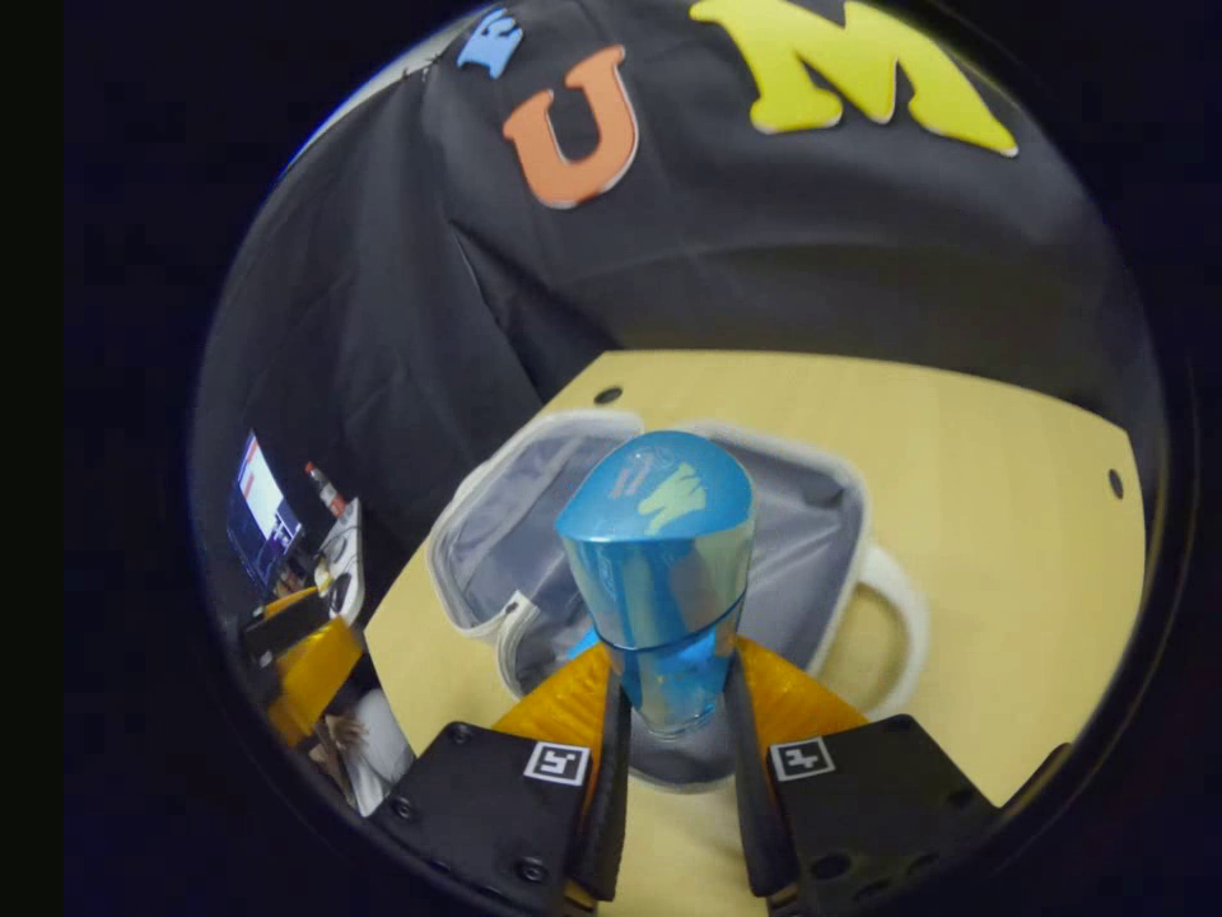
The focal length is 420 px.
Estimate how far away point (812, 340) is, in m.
0.555
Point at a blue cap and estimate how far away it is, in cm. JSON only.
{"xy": [654, 524], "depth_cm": 7.2}
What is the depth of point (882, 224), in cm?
37.3
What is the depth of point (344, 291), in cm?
52.1
